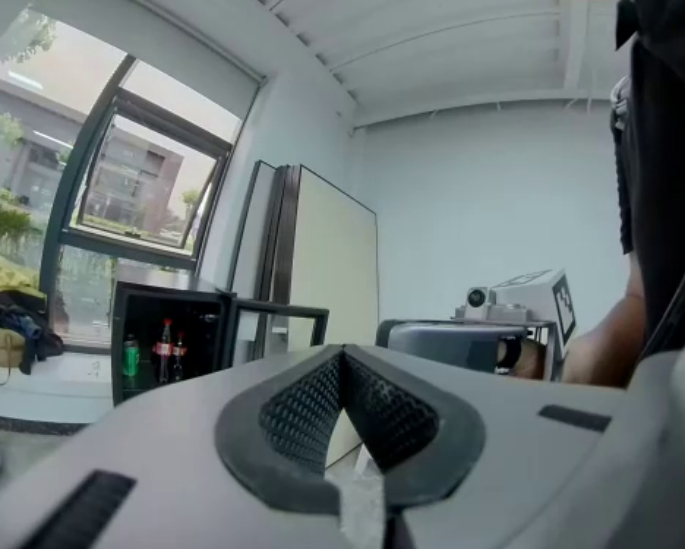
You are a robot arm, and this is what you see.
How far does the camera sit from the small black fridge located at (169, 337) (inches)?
Around 27.3in.
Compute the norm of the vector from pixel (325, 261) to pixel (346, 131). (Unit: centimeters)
Somewhere around 147.1cm.
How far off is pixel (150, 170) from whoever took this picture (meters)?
Pixel (150, 170) sits about 1.060m away.
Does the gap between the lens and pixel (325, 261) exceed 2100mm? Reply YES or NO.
NO
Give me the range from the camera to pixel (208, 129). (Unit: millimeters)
Close to 1189mm.
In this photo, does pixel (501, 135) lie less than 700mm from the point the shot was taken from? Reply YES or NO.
NO
